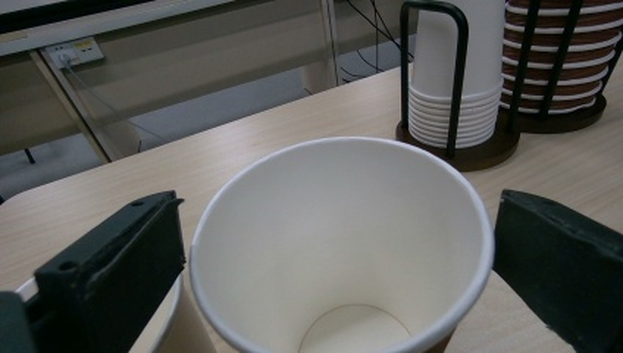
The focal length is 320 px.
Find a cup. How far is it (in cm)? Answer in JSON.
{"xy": [341, 243], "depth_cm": 14.3}
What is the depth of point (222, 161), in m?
0.35
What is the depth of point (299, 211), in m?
0.13
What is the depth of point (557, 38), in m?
0.25
